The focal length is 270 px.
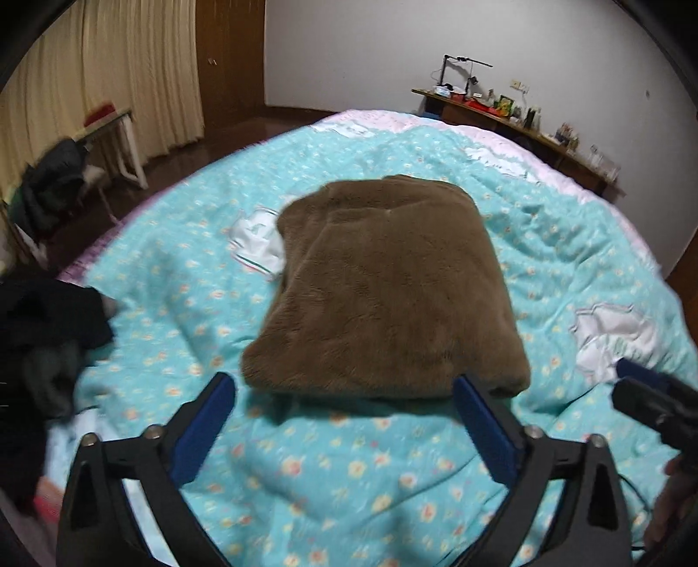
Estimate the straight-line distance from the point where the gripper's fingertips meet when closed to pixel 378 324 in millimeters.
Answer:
76

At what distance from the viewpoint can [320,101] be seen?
8.002 ft

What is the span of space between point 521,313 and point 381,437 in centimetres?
25.5

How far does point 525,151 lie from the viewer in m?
0.731

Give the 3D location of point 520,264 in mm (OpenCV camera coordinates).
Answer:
(269, -49, 344)

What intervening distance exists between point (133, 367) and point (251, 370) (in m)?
0.170

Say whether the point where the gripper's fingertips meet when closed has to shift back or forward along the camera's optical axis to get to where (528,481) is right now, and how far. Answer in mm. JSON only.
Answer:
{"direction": "back", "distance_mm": 88}

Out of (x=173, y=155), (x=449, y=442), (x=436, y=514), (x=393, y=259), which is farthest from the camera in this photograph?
(x=173, y=155)

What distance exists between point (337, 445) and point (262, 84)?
377.4cm

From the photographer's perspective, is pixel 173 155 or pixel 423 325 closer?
pixel 423 325

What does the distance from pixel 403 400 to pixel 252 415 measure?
11.9 centimetres

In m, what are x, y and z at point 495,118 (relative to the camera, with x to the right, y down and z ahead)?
(1.131, -1.326, 1.428)

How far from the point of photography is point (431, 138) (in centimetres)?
61.5

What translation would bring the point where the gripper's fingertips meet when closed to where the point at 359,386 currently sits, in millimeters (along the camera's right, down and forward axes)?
(12, 28, 53)

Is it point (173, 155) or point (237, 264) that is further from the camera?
point (173, 155)

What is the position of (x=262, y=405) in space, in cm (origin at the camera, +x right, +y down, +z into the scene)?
(-6.5, 8.8, 19.9)

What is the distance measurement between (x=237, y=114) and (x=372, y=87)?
64.07 inches

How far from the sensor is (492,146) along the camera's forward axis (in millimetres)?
686

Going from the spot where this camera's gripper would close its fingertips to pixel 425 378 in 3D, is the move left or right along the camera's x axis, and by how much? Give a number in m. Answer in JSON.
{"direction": "right", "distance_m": 0.059}

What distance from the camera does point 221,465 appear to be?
7.13 inches

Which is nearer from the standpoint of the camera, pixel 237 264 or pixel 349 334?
pixel 349 334

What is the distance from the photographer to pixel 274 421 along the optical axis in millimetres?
187

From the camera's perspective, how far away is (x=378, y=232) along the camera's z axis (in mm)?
251

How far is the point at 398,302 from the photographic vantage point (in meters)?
0.208

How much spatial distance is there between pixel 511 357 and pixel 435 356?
0.070 meters

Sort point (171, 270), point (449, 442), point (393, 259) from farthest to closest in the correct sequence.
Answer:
point (171, 270) > point (393, 259) > point (449, 442)

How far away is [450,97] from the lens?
63.25 inches
